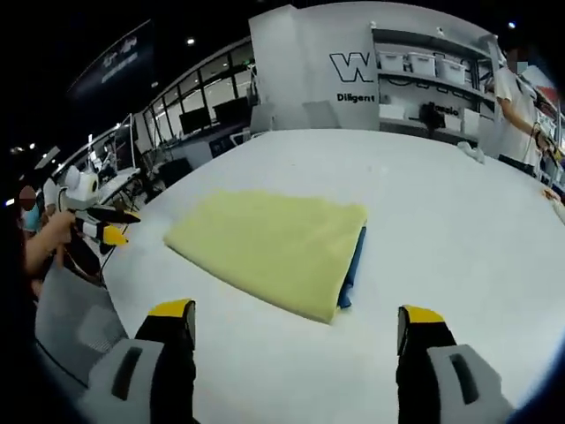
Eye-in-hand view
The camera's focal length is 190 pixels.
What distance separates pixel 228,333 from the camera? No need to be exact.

Around 7 in.

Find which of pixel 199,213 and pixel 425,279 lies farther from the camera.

Pixel 199,213 is further.

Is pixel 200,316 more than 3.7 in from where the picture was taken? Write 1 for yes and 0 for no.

1

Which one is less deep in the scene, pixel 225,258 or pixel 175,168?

The closer one is pixel 225,258.

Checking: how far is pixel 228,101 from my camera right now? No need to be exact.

Estimated at 115 in.

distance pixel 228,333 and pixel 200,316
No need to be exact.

About 2 in, straight-line.

